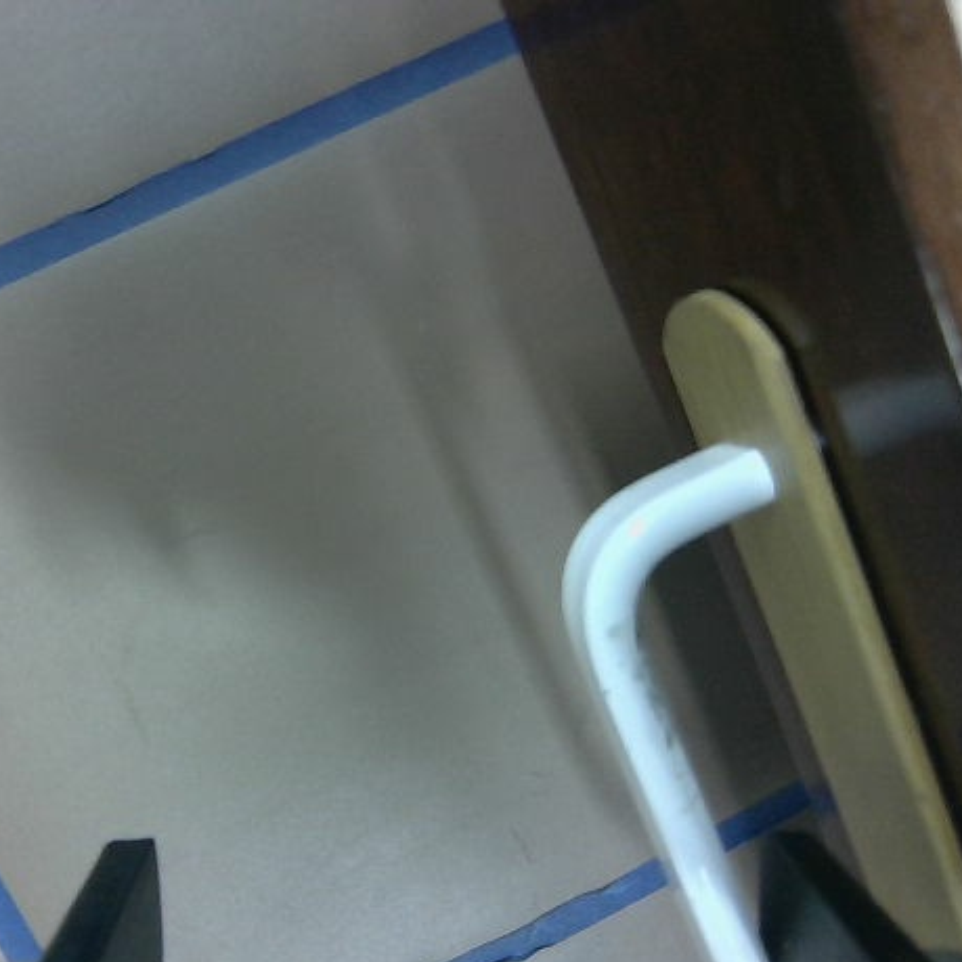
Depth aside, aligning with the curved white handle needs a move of 4 centimeters right and 6 centimeters up.
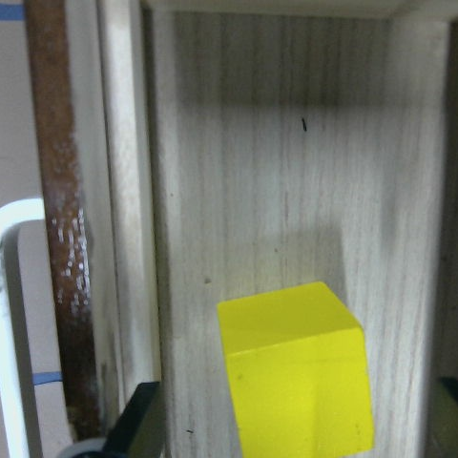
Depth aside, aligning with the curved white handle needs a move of 10 centimeters left and 6 centimeters up.
